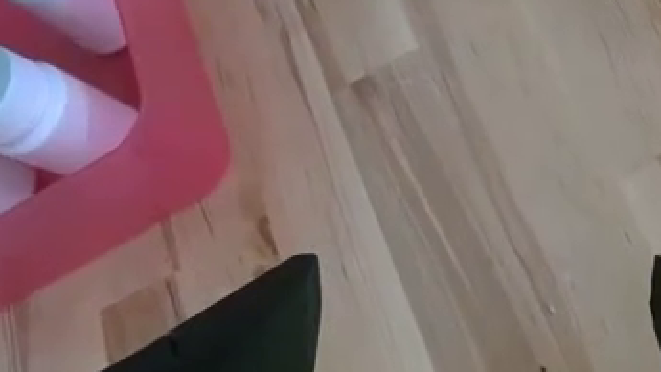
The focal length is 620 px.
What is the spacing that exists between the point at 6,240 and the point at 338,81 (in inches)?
5.66

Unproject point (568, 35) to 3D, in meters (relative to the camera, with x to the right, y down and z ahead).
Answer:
(0.094, -0.060, 0.234)

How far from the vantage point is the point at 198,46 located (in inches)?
12.23

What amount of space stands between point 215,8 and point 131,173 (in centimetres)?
10.6

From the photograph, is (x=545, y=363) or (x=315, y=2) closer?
(x=545, y=363)

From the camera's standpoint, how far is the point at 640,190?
207 millimetres

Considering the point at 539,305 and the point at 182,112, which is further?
the point at 182,112

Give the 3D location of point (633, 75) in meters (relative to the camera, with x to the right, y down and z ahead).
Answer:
(0.114, -0.042, 0.218)

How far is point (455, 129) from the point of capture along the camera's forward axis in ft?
0.800

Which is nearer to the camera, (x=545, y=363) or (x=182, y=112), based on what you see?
(x=545, y=363)

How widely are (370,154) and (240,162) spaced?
0.201 feet

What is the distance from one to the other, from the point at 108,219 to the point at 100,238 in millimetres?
17

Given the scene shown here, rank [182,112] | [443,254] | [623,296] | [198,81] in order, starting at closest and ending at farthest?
[623,296] → [443,254] → [182,112] → [198,81]

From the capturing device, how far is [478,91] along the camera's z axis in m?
0.244

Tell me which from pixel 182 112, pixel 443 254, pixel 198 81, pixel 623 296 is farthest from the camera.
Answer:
pixel 198 81

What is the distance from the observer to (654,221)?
0.664 feet

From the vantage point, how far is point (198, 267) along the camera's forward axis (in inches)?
10.90

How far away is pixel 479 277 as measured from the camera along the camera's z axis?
22.4cm

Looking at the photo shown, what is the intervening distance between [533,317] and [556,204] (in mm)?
42

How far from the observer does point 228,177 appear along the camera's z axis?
28.3 cm

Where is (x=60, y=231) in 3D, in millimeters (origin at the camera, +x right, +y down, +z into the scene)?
(-106, 18, 269)

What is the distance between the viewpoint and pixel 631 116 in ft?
0.706

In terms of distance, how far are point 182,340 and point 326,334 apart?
173 mm
